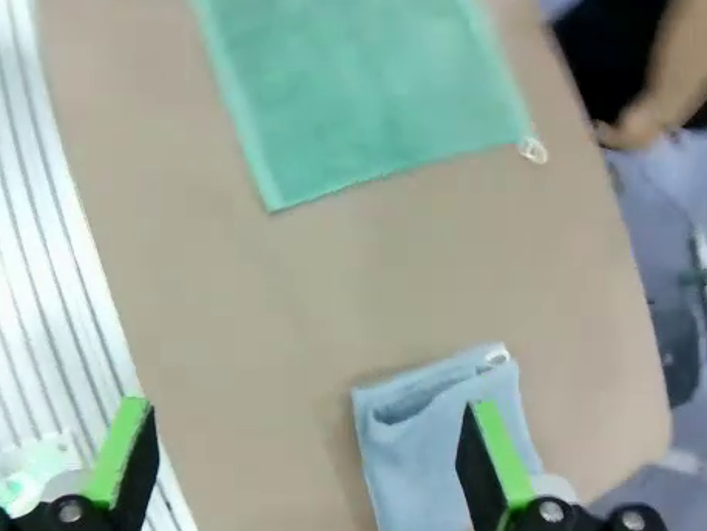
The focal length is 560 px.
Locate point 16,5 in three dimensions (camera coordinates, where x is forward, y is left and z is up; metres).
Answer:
(0.603, 0.454, 0.355)

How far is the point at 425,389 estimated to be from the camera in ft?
1.78

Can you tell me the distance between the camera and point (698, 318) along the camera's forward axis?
1825 mm

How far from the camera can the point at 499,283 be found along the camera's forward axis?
1.970 ft

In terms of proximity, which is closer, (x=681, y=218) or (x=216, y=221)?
(x=216, y=221)

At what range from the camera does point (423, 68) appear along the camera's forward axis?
601 millimetres

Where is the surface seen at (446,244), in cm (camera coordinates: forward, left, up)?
(58.7, -9.9, 2.2)

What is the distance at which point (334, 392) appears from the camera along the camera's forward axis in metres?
0.54

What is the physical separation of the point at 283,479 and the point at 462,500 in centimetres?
18.6

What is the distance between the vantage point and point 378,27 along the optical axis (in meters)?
0.59

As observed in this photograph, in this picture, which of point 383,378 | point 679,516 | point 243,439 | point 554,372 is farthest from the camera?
point 679,516

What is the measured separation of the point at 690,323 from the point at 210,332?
128.6cm

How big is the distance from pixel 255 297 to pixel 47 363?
0.942 feet

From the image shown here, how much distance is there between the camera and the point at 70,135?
488 mm

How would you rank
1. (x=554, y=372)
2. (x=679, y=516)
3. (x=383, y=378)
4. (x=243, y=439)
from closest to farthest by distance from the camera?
(x=243, y=439) → (x=383, y=378) → (x=554, y=372) → (x=679, y=516)

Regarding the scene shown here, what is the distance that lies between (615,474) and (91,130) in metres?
0.73

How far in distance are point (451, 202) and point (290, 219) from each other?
17.6 centimetres

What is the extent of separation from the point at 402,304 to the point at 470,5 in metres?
0.38

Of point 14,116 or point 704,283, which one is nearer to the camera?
point 14,116

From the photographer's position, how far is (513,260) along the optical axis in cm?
60.8

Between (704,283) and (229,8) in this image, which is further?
(704,283)

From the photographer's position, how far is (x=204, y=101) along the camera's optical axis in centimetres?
53.0

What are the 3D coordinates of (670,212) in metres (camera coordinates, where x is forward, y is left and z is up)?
(1.828, -1.173, 0.188)
